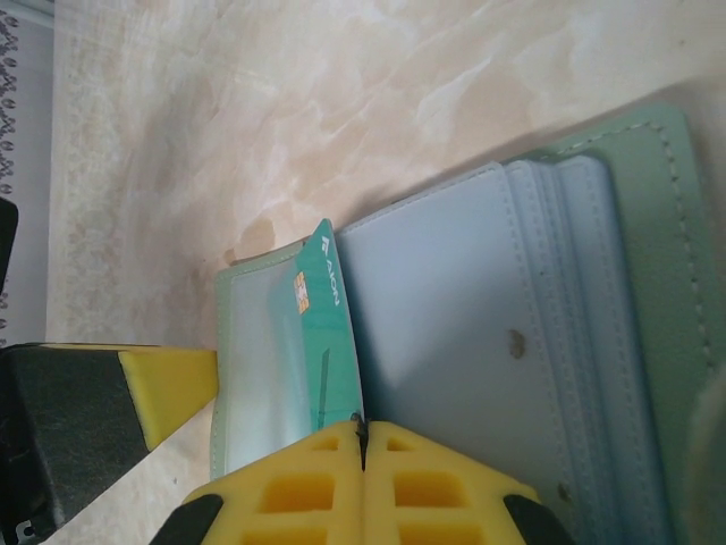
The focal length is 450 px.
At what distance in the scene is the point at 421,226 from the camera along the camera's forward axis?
0.099 m

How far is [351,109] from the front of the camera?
13.0 centimetres

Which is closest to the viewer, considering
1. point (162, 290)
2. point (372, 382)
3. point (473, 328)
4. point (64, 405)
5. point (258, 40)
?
point (473, 328)

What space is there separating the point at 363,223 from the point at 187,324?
0.452 ft

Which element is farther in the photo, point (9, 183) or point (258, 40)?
point (9, 183)

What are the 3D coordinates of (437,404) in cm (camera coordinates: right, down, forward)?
(1.6, 2.7, 9.5)

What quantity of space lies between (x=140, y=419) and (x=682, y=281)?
0.511 feet

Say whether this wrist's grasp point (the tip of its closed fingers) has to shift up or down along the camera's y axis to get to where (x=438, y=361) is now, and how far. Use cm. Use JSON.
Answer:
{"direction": "up", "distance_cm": 1.7}

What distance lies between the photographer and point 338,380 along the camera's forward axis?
0.377ft

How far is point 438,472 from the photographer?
0.070 meters

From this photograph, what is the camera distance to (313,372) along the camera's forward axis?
0.406 ft

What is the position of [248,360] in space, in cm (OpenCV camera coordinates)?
(-4.1, 3.0, 16.1)

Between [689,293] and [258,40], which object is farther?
[258,40]

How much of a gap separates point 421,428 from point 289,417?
56mm

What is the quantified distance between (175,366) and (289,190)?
0.075 meters

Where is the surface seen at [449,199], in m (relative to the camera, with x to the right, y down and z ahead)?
(0.018, -0.016, 0.093)

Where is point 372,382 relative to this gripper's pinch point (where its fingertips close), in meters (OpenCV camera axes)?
(0.002, -0.009, 0.017)

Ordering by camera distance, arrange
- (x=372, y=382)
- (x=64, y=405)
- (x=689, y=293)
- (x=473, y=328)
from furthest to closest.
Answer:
1. (x=64, y=405)
2. (x=372, y=382)
3. (x=473, y=328)
4. (x=689, y=293)

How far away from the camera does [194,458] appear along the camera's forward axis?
0.669ft

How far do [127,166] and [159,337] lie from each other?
134 millimetres

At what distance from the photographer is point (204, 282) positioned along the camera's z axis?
0.664 ft

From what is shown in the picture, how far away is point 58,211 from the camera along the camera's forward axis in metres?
0.512

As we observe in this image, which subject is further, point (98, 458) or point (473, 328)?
point (98, 458)

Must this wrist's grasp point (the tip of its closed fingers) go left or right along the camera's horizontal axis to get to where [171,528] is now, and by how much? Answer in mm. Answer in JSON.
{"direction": "left", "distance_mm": 25}

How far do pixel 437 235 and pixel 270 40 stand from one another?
11.8 centimetres

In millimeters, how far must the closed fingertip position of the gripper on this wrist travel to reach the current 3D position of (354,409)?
16

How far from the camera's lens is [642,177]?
0.235ft
